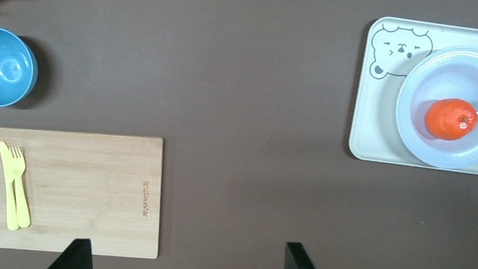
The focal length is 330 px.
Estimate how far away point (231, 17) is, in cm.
60.2
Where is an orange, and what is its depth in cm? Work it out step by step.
Location: (450, 119)
Endpoints: (451, 98), (451, 139)
Apparent size = 139 - 98 = 41 px
True size ≈ 7.2 cm
Distance = focal length * true size / apparent size = 330 * 7.2 / 41 = 58.0 cm
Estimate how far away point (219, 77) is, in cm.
61.4
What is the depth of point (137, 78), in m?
0.61
